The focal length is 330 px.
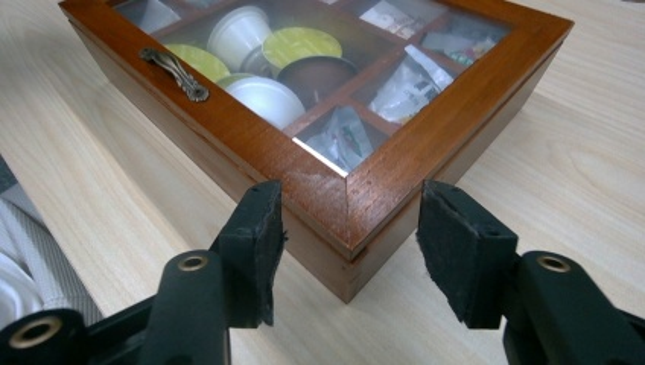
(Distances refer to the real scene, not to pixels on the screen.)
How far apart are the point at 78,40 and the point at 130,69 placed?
0.18 m

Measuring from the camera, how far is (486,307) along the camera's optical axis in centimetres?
7.2

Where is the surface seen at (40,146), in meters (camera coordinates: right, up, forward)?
(-0.193, 0.024, 0.225)

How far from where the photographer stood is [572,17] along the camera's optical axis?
1.010ft

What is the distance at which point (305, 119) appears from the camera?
164 millimetres

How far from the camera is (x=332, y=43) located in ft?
0.69

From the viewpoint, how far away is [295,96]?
175 millimetres

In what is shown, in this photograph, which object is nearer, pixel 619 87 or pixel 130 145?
pixel 130 145

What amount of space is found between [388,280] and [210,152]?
11.0cm

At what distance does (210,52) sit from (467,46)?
0.520 ft

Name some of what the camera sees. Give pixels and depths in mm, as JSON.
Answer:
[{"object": "box", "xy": [251, 130], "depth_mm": 144}, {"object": "small metal handle", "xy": [175, 72], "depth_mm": 164}]

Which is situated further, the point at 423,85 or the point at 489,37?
the point at 489,37

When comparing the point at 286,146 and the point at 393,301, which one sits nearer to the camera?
the point at 286,146

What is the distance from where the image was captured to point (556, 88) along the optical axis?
0.822ft

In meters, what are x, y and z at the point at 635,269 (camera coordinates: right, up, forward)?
(0.160, -0.045, 0.168)

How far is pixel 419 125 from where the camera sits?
0.14 meters

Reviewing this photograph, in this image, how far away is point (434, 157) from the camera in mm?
135
